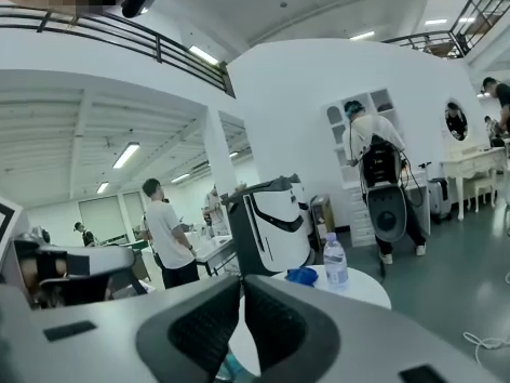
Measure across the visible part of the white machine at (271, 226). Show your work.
Actual span ≈ 67.1 cm
Opposite edges: (233, 237), (301, 219)
Span in the image = √((301 − 233)² + (237 − 219)²) = 70 px
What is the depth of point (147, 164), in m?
3.817
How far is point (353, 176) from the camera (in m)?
1.858
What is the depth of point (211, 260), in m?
1.631
